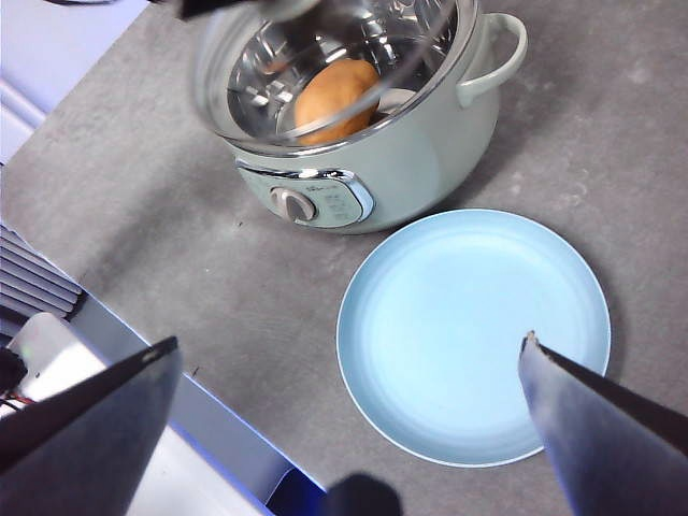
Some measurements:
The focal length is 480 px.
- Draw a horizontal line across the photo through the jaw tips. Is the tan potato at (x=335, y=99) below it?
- No.
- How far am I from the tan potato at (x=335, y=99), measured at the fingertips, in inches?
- 12.5in.
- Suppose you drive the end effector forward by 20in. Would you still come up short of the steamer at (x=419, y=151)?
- No.
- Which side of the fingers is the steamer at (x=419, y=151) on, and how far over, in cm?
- Right by 5.1cm.
